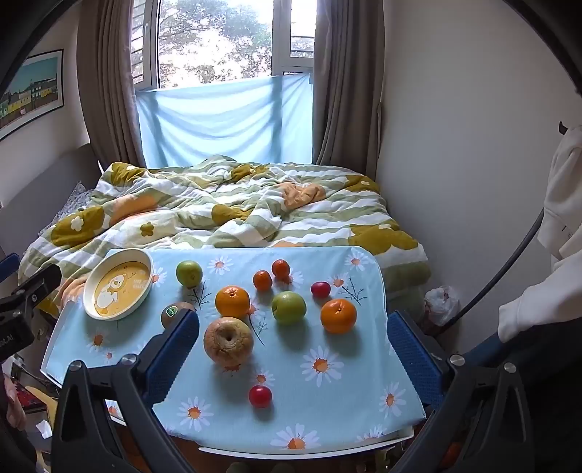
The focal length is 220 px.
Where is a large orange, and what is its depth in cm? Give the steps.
Location: (338, 312)
Edges: (320, 316), (356, 316)
Apparent size = 356 - 320 = 36 px
Physical size ≈ 5.6 cm
Depth = focal length · physical size / apparent size = 220 · 5.6 / 36 = 34.2 cm
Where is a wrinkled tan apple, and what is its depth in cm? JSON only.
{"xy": [229, 342], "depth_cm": 27.3}
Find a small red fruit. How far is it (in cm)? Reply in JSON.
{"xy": [259, 394], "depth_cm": 24.3}
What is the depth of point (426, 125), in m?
0.751
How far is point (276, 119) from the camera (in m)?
1.373
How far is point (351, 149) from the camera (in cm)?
137.8
